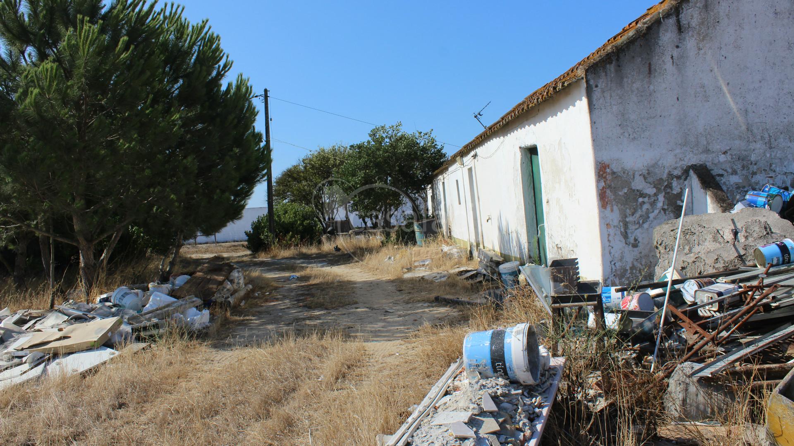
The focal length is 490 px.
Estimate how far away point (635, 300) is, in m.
4.449
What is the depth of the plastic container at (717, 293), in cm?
397.9
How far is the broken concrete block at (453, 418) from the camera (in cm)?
292.2
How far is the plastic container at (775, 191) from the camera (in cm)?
560.2
